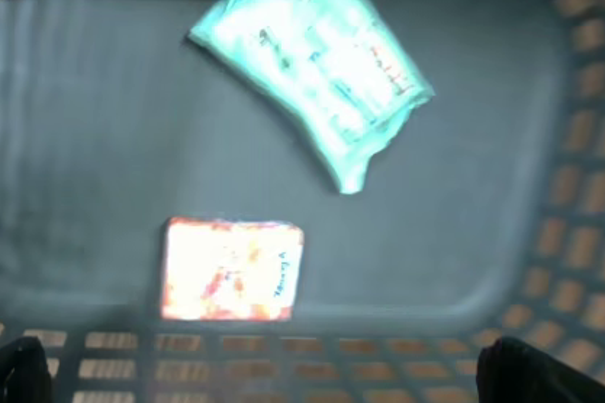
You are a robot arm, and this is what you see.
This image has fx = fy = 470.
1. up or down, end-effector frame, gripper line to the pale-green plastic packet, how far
4.0 centimeters up
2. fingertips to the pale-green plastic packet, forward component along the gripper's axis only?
About 17.7 centimeters
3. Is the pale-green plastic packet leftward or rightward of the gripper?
Right
